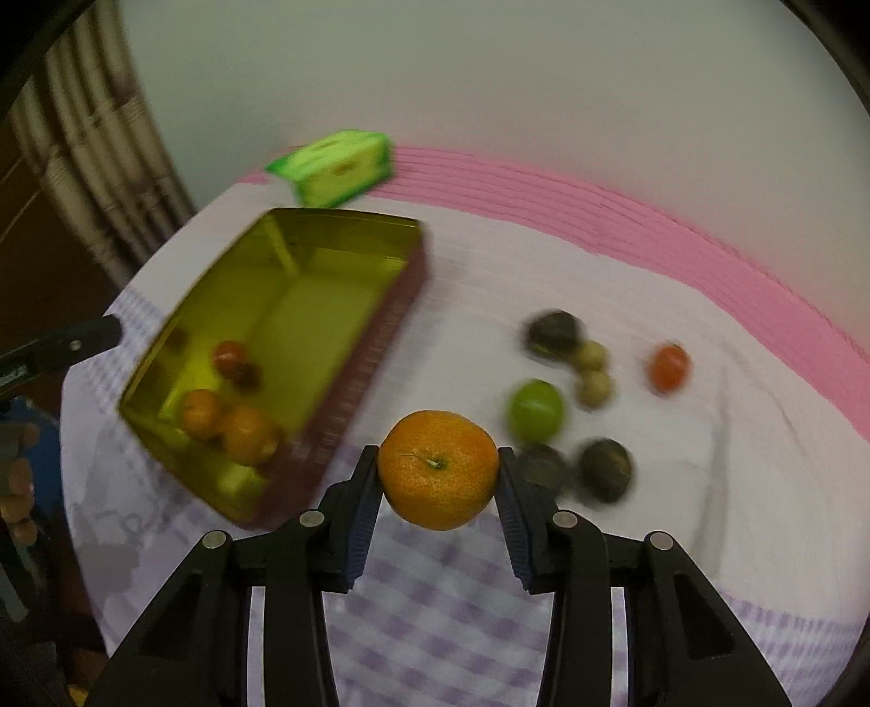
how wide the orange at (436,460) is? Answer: 39 millimetres
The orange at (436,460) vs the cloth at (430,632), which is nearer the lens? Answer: the orange
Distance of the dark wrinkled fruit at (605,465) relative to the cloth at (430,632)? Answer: 133 millimetres
